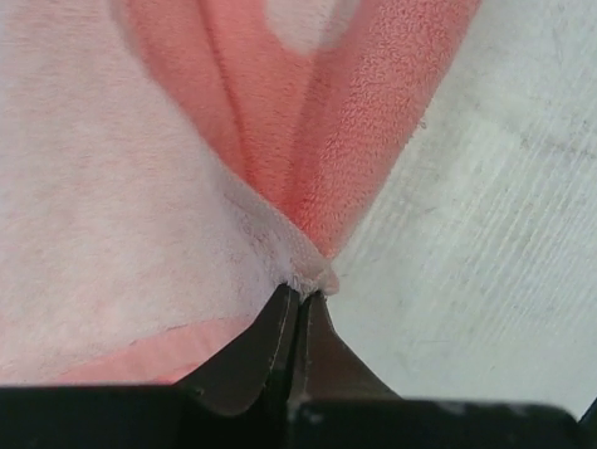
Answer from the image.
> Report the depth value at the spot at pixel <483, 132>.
about 19.0 centimeters
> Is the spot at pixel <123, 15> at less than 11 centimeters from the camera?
nope
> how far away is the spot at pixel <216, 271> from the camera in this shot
about 19.8 centimeters
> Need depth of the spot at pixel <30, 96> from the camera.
about 17.4 centimeters
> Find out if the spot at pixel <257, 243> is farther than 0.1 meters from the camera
yep
